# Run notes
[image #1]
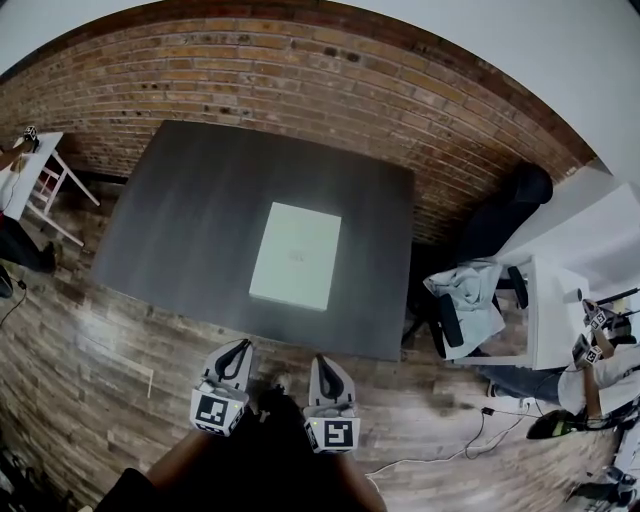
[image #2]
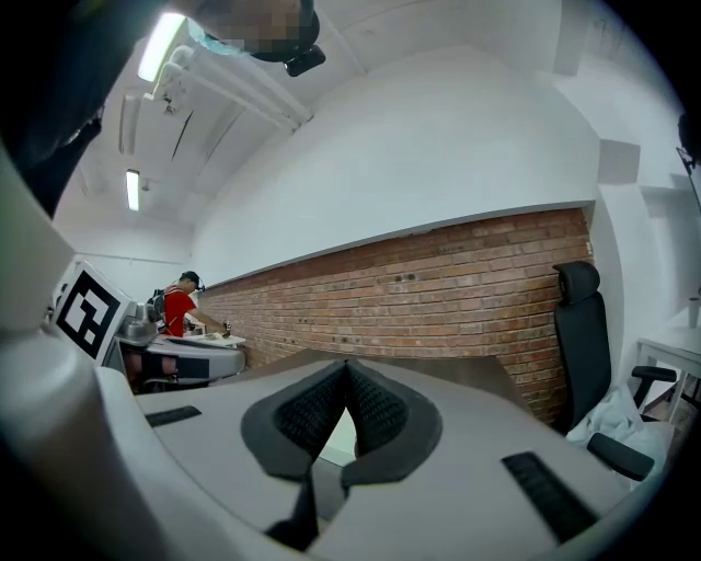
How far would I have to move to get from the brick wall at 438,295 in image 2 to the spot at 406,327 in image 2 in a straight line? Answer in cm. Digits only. 24.0
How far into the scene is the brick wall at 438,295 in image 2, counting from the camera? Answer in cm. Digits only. 78.4
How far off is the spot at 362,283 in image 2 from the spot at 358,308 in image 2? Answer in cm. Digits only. 15.7
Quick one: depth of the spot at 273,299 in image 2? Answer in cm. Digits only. 143.7
